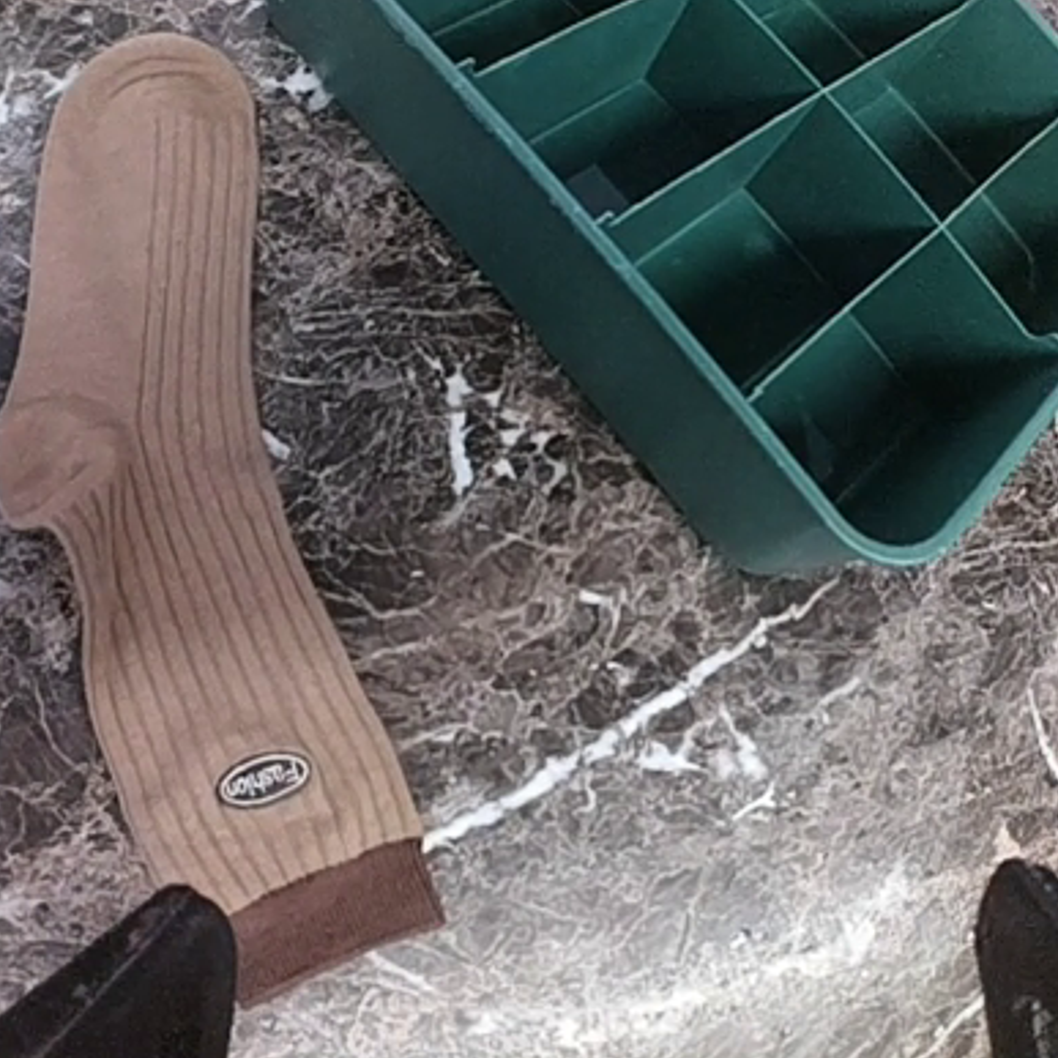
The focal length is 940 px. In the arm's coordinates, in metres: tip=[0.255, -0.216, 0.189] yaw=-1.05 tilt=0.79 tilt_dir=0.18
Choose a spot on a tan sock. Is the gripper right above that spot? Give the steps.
Tan sock: at (241, 739)
Spot straight below the gripper: (414, 818)
Error right in the picture ≈ -0.050 m
Error up in the picture ≈ 0.022 m
Picture right, in the arm's axes = (cos(yaw), sin(yaw)) = (cos(-1.05), sin(-1.05)) = (0.498, -0.867)
Picture up, in the arm's axes = (-sin(yaw), cos(yaw)) = (0.867, 0.498)
Move = error right × picture right + error up × picture up = -0.050 × (0.498, -0.867) + 0.022 × (0.867, 0.498) = (-0.006, 0.054) m
Goal = tip + move = (0.255, -0.216) + (-0.006, 0.054) = (0.249, -0.162) m
Length of the move = √((-0.006)² + 0.054²) = 0.054 m
Lined up (within 0.02 m)? 0.054 ≥ 0.02, so no
